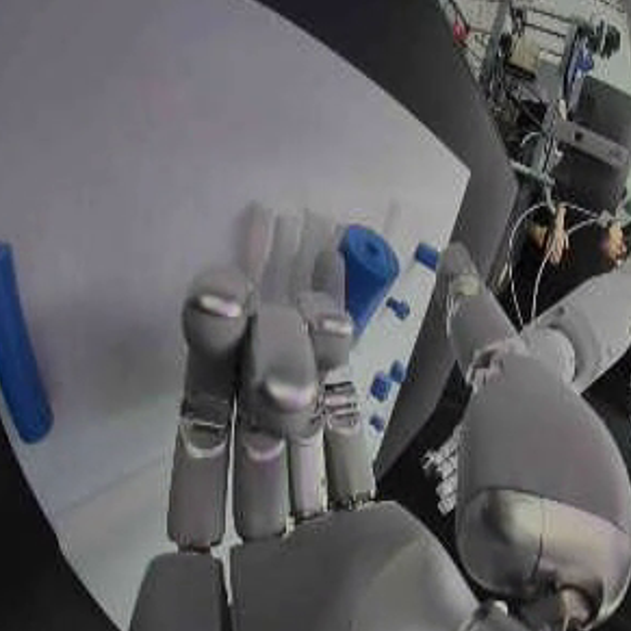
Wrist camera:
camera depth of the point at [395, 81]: 0.160 metres
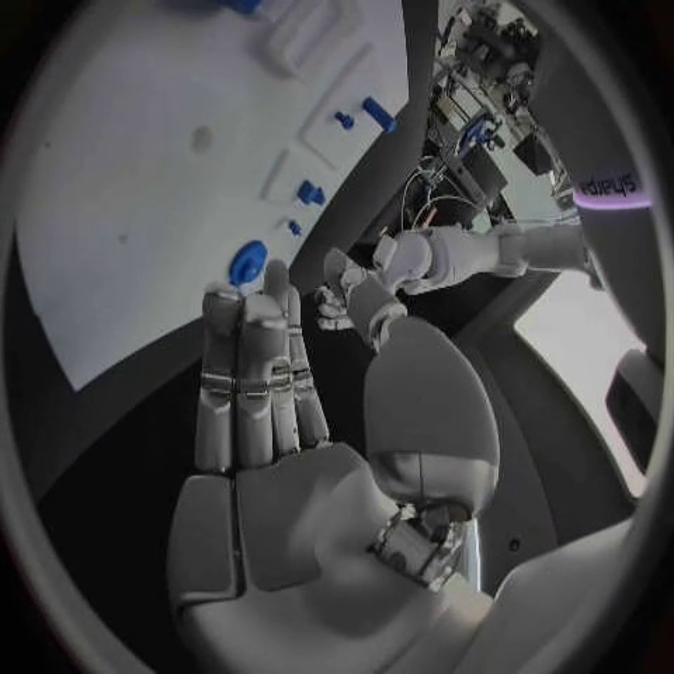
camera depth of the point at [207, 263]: 0.185 metres
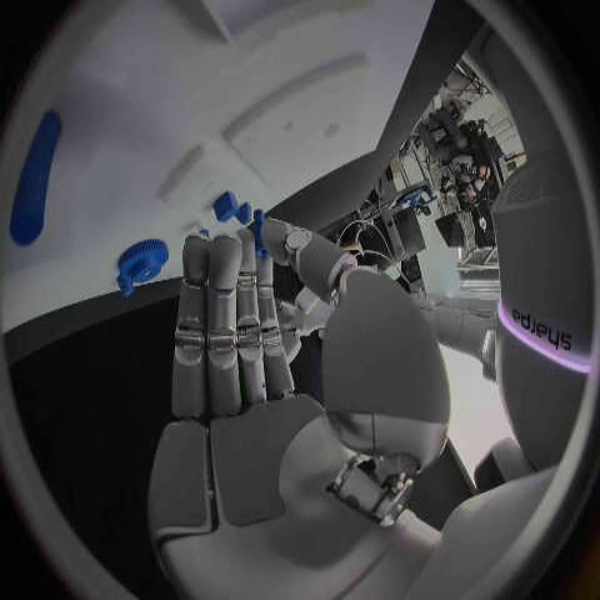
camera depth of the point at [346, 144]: 0.168 metres
